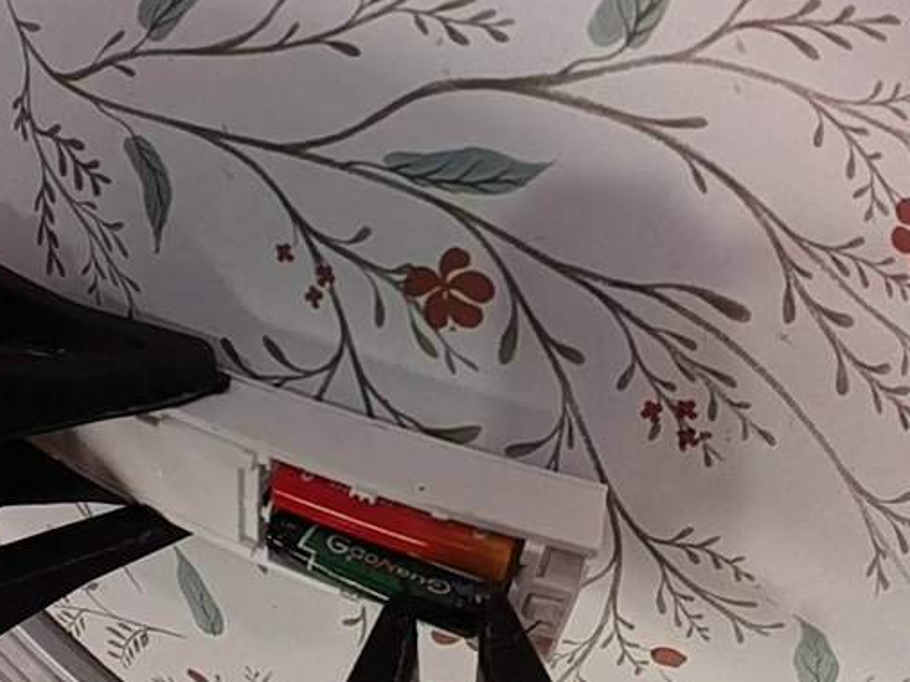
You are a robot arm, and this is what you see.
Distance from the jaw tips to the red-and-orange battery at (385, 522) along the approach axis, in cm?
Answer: 1.0 centimetres forward.
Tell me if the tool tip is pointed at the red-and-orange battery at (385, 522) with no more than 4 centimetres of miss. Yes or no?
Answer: Yes
